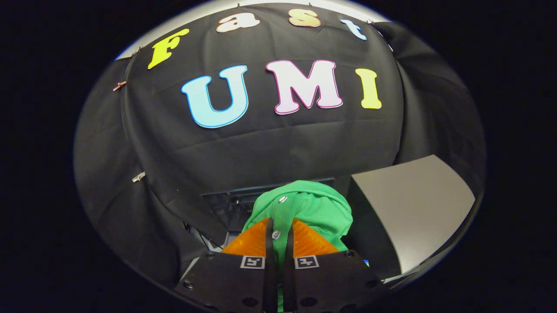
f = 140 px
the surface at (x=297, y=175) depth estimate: 75.7 centimetres
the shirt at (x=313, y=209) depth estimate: 14.0 centimetres
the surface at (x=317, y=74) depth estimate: 53.7 centimetres
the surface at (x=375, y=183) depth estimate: 27.2 centimetres
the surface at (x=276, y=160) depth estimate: 69.9 centimetres
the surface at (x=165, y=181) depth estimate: 64.3 centimetres
